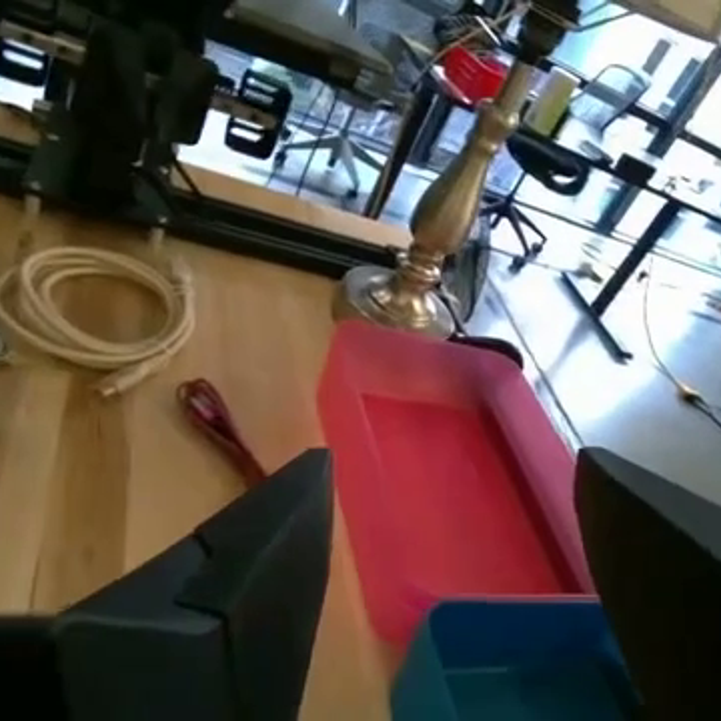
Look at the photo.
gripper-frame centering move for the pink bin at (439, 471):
2 centimeters to the right, then 22 centimeters down
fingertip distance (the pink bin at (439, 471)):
44 centimeters
